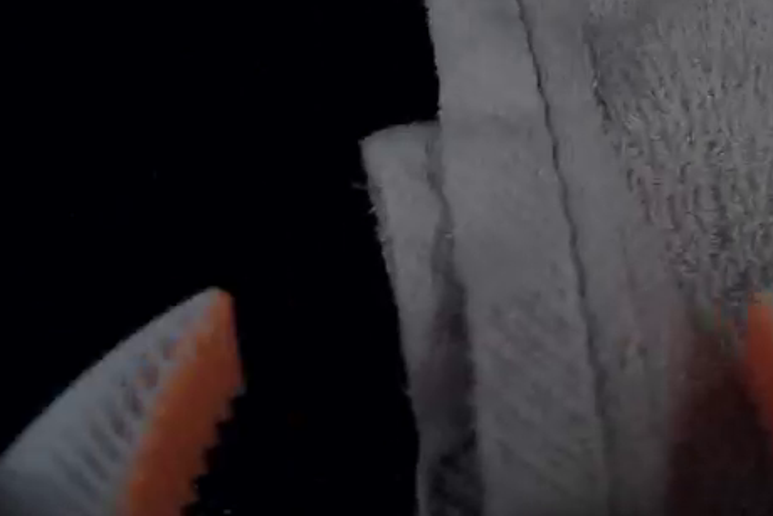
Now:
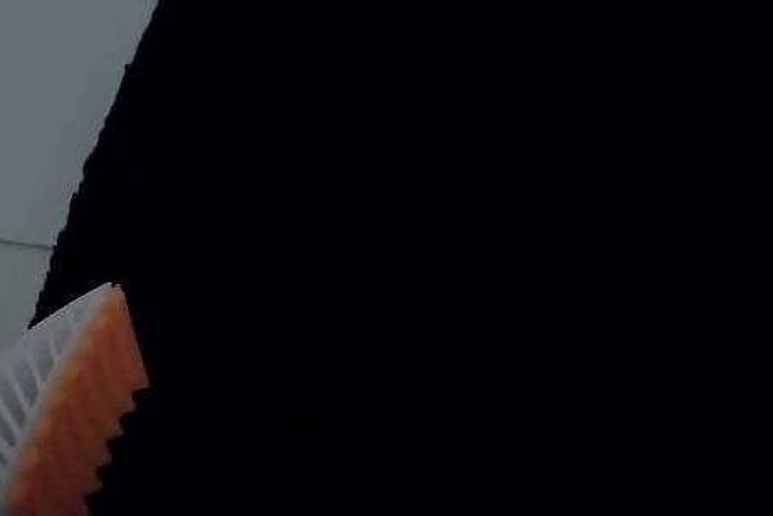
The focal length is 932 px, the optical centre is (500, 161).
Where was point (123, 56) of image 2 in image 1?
out of view
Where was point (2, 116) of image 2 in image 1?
out of view
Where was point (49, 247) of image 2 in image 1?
out of view
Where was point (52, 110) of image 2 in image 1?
out of view
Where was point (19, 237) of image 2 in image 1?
out of view
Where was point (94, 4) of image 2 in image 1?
out of view
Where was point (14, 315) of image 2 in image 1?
out of view
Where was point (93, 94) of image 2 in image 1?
out of view
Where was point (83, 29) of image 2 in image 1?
out of view
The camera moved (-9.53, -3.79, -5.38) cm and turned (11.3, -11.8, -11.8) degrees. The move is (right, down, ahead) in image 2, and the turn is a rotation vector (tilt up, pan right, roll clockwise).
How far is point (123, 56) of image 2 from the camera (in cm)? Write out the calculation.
Same point in image 1: out of view, so can't triangulate
Depth by eye ≈ 32.9 cm
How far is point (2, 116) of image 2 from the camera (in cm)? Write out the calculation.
Same point in image 1: out of view, so can't triangulate
Depth by eye ≈ 31.8 cm
